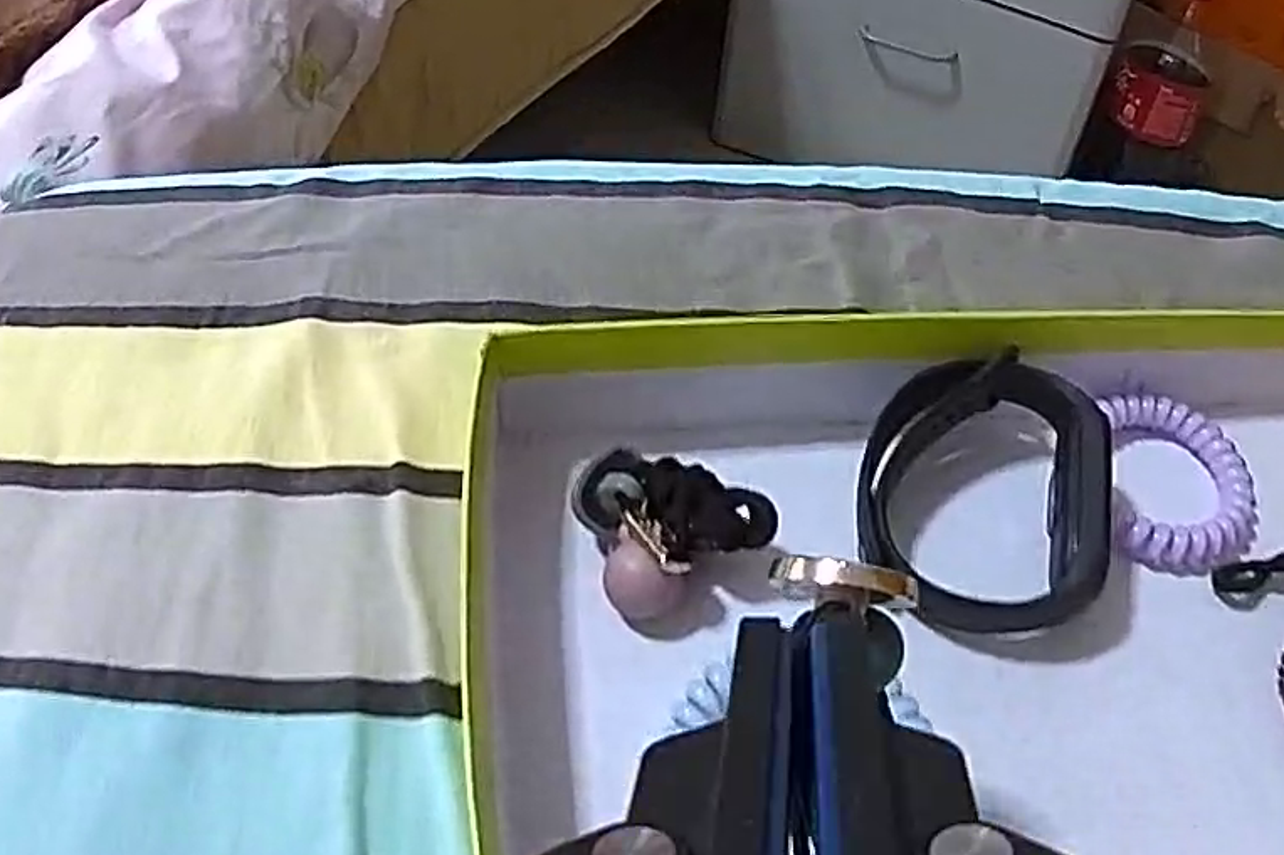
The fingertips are 66 mm off the table.
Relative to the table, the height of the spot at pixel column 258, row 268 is 0 mm.
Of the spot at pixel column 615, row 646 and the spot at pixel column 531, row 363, the spot at pixel column 615, row 646 is lower.
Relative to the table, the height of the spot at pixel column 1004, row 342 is 25 mm.
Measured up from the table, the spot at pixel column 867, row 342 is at 26 mm.
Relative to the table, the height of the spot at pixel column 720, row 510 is 18 mm.
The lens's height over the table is 185 mm.
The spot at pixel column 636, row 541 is 16 mm above the table.
